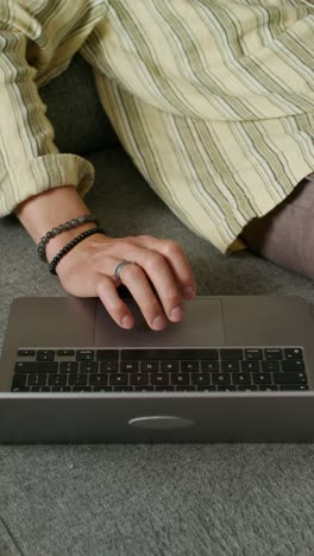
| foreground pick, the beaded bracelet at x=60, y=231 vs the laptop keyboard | the laptop keyboard |
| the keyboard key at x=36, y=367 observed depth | 0.91 m |
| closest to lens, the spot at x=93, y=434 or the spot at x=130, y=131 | the spot at x=93, y=434 |
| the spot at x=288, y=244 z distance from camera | 1.10 m |
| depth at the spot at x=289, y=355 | 0.93 m |
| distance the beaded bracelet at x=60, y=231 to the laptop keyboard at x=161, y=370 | 0.23 m |
